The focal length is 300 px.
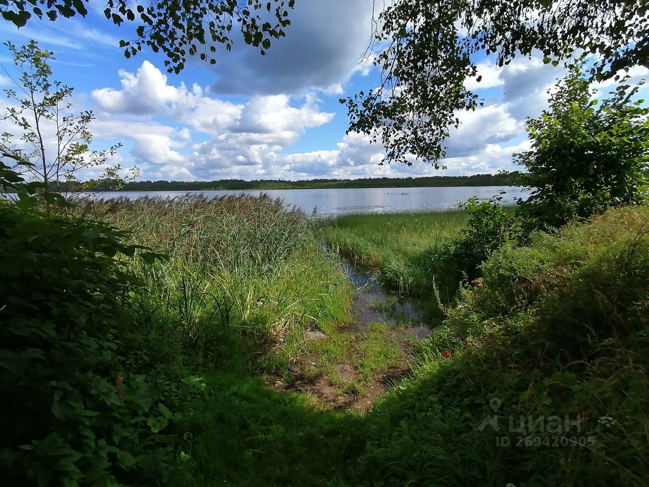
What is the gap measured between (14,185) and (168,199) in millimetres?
9859

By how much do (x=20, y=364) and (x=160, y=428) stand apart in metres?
1.24

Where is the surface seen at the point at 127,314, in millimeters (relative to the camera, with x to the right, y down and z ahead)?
(-1997, 718, 3043)

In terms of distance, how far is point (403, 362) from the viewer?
180 inches

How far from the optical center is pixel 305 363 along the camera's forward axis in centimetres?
452

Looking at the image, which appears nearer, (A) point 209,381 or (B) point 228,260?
(A) point 209,381

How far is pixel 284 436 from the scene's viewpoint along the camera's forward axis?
2.83 metres

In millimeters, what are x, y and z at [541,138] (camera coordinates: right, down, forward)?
(4440, -2152, 6137)

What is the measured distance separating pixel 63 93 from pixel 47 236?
4.34 meters

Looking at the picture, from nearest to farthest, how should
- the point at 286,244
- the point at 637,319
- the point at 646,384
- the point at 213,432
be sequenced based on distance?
the point at 646,384
the point at 637,319
the point at 213,432
the point at 286,244

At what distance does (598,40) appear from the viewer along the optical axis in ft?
14.7

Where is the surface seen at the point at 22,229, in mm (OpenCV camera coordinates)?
(-1605, -72, 1595)

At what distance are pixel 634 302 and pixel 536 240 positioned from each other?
2578 mm

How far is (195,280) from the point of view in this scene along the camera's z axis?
5.37 metres

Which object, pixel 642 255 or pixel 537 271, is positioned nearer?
pixel 642 255

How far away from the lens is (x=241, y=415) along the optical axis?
120 inches

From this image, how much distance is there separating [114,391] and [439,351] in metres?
3.79

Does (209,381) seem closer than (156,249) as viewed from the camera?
Yes

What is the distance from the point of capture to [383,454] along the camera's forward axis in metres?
2.36

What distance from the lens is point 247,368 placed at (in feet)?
13.6

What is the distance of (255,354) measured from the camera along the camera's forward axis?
4.54 m

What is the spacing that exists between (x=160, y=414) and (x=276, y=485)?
1.14 metres

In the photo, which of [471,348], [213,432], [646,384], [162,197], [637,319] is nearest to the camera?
[646,384]
